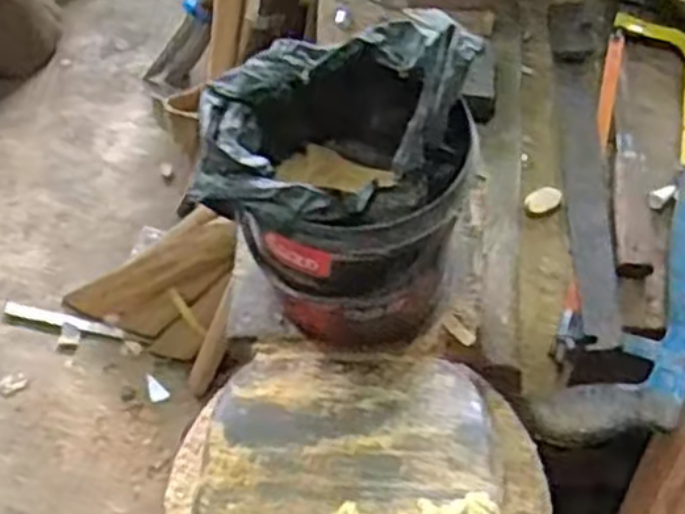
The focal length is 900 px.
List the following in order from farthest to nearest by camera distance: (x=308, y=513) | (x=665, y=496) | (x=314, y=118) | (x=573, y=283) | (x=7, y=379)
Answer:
(x=7, y=379) → (x=665, y=496) → (x=573, y=283) → (x=314, y=118) → (x=308, y=513)

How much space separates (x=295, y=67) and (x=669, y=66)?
19.71 inches

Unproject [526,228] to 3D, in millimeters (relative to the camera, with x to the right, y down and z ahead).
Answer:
(157, -25, 764)

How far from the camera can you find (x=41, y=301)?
1.577m

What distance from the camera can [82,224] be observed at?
1659 mm

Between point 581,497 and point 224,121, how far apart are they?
93.4 centimetres

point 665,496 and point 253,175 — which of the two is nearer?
point 253,175

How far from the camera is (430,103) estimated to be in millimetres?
438

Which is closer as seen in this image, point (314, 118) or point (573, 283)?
point (314, 118)

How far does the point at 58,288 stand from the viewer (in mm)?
1597

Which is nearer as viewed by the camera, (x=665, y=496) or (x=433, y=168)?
(x=433, y=168)

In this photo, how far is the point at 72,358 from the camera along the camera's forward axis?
149.6 cm

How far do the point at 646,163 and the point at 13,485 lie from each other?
1.067 meters

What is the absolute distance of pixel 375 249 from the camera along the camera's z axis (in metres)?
0.432

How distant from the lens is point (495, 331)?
0.679 metres

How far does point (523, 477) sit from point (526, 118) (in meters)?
0.338

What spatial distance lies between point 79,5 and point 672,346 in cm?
165.5

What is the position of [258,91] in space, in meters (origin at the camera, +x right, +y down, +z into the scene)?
(-0.044, -0.086, 0.467)

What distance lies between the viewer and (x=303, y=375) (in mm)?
487

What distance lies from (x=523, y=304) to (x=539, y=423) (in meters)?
0.100

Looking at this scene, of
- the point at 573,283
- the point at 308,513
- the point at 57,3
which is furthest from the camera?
the point at 57,3

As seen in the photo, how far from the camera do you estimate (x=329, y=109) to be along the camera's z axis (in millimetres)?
530

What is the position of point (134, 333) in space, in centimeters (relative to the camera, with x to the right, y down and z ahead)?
(-34.3, 12.6, 149.3)
